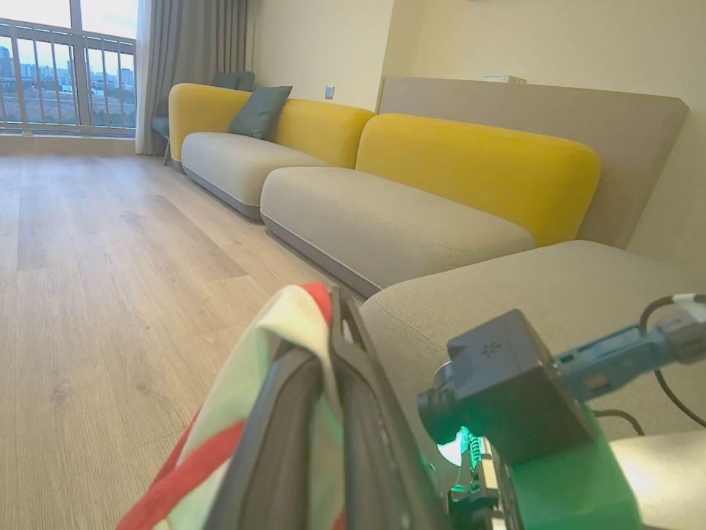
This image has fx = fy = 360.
Operator: What distance separates pixel (x=495, y=240) from the camera? A rough figure will do.
Robot: 1.2m.
Operator: Looking at this photo, would you say pixel (x=1, y=201) is nearer to the camera than pixel (x=205, y=68)? (Y/N)
Robot: Y.
Operator: Which lies at the greater depth: pixel (x=94, y=65) or pixel (x=434, y=91)?
Robot: Pixel (x=94, y=65).
Operator: Is pixel (x=229, y=40) further away from the camera than pixel (x=426, y=165)? (Y/N)
Robot: Y.
Operator: Estimate the real-world distance between pixel (x=94, y=65) and pixel (x=434, y=91). A rough figure will do.
Robot: 3.0m.
